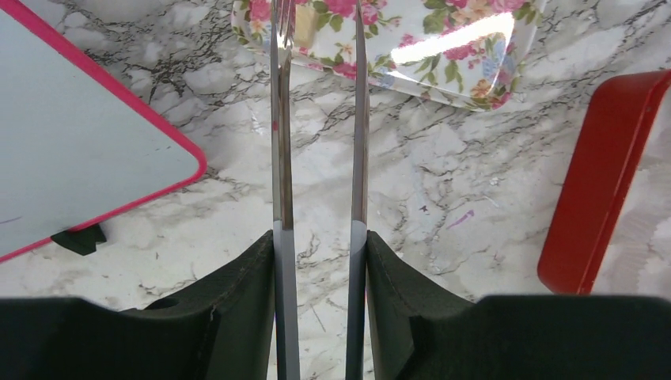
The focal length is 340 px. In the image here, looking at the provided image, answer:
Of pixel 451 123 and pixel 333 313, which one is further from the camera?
pixel 333 313

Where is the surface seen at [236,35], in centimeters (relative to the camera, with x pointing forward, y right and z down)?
(24.4, -7.3, -11.4)

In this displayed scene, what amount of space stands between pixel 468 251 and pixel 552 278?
6.8cm

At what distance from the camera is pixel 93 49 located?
0.872ft

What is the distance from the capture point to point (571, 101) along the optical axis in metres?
0.266

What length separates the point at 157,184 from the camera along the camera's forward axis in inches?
9.98

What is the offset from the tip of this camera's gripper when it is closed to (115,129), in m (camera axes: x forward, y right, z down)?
(0.050, -0.124, -0.057)

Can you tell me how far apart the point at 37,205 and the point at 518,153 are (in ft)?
1.186

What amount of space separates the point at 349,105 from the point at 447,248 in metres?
0.149

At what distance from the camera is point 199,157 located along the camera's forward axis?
241 millimetres

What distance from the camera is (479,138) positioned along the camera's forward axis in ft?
0.902

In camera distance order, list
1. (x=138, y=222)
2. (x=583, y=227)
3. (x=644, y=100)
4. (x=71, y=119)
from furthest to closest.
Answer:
(x=138, y=222)
(x=583, y=227)
(x=644, y=100)
(x=71, y=119)

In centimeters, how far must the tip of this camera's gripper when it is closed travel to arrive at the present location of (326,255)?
15.8

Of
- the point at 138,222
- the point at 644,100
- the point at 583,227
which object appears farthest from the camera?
the point at 138,222

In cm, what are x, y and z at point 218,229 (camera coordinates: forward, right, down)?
(30.0, -10.5, 3.1)

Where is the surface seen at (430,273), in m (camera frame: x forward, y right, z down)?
(0.305, 0.082, 0.071)

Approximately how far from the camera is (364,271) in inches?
4.89

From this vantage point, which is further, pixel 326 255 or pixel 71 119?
pixel 326 255

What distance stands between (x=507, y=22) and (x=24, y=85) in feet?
0.979

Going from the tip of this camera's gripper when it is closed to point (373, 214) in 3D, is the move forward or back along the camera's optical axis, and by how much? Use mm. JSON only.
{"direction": "forward", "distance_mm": 144}

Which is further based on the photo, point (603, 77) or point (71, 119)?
point (603, 77)

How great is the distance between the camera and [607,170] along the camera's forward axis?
0.237 meters

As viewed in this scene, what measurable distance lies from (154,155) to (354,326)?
0.179 m

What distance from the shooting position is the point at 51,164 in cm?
20.9

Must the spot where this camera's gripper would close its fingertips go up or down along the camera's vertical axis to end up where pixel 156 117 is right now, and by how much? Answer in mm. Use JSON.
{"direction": "up", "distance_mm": 64}

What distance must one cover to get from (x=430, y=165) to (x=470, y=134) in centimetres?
3.9

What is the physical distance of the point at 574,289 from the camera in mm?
255
